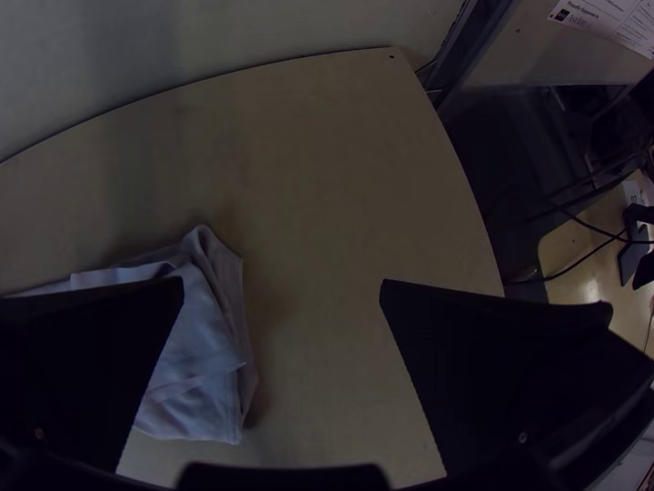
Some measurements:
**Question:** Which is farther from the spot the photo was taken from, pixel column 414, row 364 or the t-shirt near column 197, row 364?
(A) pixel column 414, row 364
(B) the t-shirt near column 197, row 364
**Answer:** B

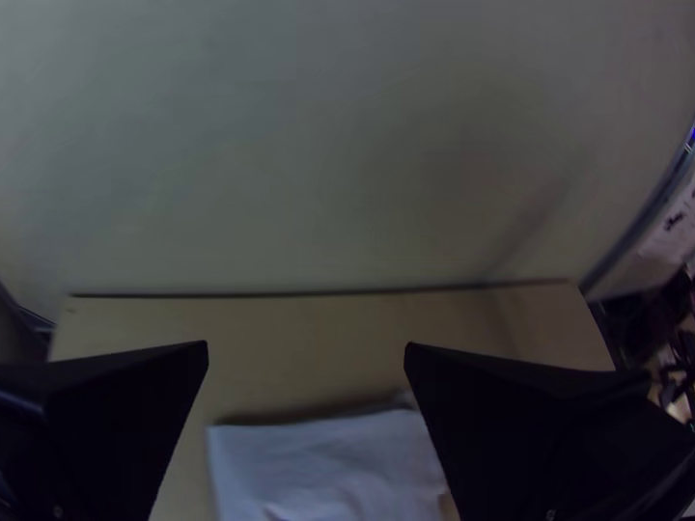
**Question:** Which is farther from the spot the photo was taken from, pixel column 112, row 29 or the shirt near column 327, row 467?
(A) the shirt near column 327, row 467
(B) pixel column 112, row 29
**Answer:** A

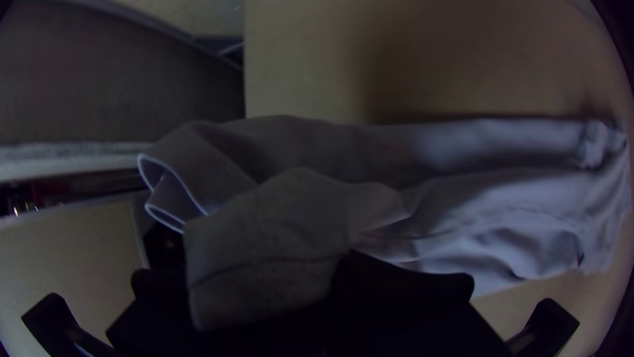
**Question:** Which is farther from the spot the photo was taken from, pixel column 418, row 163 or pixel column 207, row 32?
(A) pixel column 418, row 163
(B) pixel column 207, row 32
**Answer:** B

